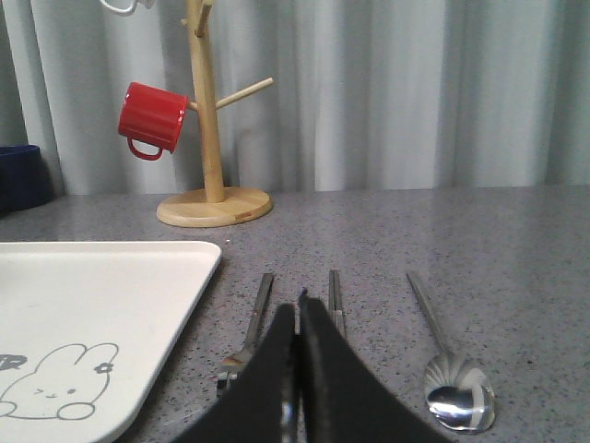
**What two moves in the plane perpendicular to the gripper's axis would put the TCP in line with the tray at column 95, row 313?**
Left: 157 mm, down: 128 mm

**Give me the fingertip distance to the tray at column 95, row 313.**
Around 288 mm

